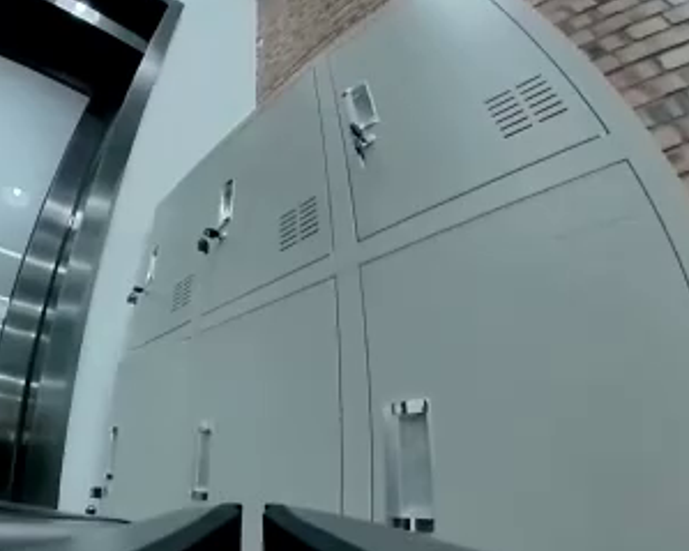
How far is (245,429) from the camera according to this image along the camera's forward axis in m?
0.37

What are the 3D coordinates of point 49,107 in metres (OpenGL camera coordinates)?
(-0.990, 0.660, -0.925)

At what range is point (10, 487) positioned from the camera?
18.06 inches

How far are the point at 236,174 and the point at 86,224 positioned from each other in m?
0.43

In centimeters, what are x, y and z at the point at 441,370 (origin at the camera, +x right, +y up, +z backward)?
(8.1, -7.5, -28.2)

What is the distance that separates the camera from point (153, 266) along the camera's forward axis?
0.74m

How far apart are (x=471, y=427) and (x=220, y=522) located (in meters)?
0.22

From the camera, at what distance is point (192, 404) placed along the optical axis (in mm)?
448

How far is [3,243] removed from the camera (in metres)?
0.67

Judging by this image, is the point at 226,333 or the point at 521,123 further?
the point at 226,333

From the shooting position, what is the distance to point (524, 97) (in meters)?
0.34

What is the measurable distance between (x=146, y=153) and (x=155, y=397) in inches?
31.67

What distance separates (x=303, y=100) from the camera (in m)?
0.59

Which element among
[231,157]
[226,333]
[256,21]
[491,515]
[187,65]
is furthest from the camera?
[256,21]

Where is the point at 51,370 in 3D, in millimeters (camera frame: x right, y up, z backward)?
(-583, -175, -521)

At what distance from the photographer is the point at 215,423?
0.41 meters

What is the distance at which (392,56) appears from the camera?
0.48 metres

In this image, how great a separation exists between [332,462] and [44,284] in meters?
0.92

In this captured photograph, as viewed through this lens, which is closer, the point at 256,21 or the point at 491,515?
the point at 491,515

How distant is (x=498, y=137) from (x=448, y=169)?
0.190 feet

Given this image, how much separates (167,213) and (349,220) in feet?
1.94

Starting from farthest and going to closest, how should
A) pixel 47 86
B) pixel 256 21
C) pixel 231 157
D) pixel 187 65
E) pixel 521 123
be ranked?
pixel 256 21 > pixel 187 65 > pixel 47 86 > pixel 231 157 > pixel 521 123

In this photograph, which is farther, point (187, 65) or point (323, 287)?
point (187, 65)
